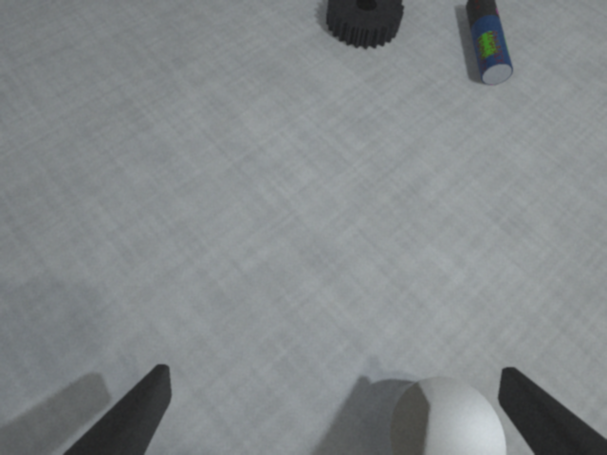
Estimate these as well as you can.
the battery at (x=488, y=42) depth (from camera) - 25.9 centimeters
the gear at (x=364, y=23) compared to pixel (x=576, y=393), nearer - pixel (x=576, y=393)
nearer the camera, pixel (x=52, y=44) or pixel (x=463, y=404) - pixel (x=463, y=404)
